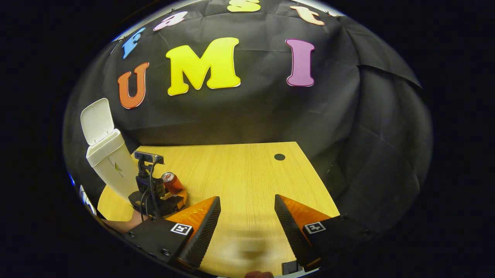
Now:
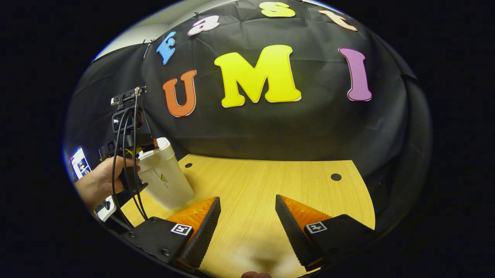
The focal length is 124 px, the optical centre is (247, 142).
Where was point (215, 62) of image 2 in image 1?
[167, 55]
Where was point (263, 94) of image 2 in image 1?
[205, 82]
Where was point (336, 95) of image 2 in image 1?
[275, 80]
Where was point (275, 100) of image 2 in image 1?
[216, 86]
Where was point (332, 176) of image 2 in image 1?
[276, 156]
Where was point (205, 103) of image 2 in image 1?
[154, 93]
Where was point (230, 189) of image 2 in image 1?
[179, 174]
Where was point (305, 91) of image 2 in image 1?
[245, 78]
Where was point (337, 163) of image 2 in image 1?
[280, 145]
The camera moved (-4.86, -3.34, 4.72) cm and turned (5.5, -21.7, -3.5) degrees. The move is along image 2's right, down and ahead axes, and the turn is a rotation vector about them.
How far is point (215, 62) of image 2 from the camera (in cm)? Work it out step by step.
Match in image 1: (167, 55)
Lens distortion: too large to triangulate
Estimated depth ≈ 47.1 cm
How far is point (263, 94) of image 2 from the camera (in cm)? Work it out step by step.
Match in image 1: (205, 82)
Lens distortion: too large to triangulate
Estimated depth ≈ 49.3 cm
